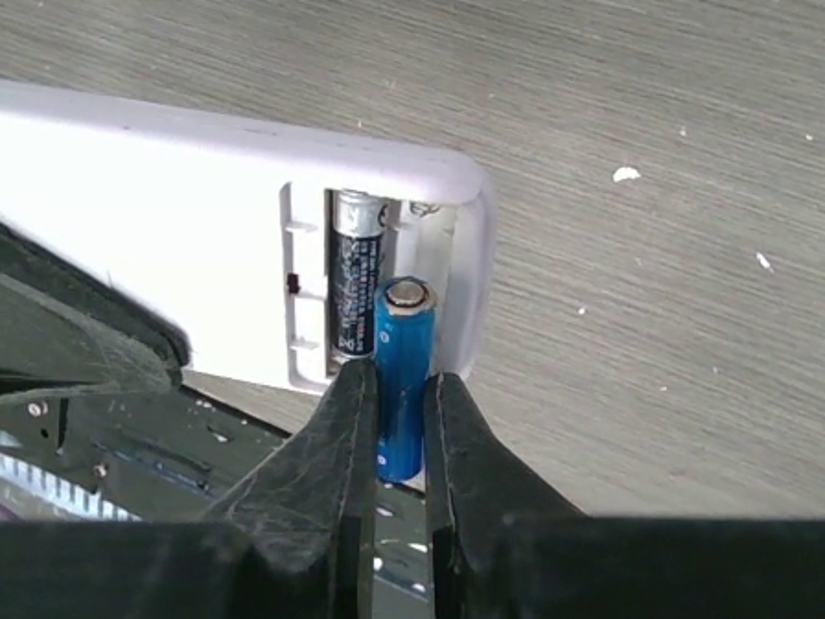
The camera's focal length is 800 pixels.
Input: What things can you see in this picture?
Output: There are two cylindrical batteries, a white device with a battery compartment, dark gripper fingers and a grey streaked surface.
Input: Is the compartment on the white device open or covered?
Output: It is open, with its inside exposed.
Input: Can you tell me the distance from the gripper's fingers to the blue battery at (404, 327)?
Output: Roughly 2.2 centimeters.
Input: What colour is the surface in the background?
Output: Grey
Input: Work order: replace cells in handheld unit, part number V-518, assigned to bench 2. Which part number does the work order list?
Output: V-518
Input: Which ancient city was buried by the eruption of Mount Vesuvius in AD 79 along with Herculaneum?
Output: Pompeii was buried by that eruption.
